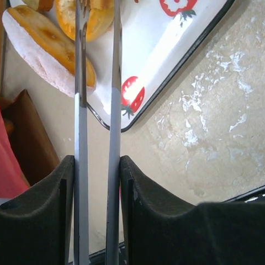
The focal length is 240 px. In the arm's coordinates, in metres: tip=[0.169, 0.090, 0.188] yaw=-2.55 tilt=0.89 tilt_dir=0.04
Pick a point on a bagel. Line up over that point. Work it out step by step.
Bagel: pixel (96, 16)
Where the gripper would land: (217, 97)
Offset right in the picture ≈ -0.138 m
Offset up in the picture ≈ 0.078 m
Picture right, in the arm's axes = (cos(yaw), sin(yaw)) = (cos(-2.55), sin(-2.55)) = (-0.830, -0.558)
Picture up, in the arm's axes = (-sin(yaw), cos(yaw)) = (0.558, -0.830)
Move = offset right × picture right + offset up × picture up = -0.138 × (-0.830, -0.558) + 0.078 × (0.558, -0.830) = (0.158, 0.012) m
Goal = tip + move = (0.169, 0.090) + (0.158, 0.012) = (0.327, 0.102) m
Distance to move = √(0.158² + 0.012²) = 0.158 m
Lined up before moving (within 0.02 m)? 0.158 ≥ 0.02, so no
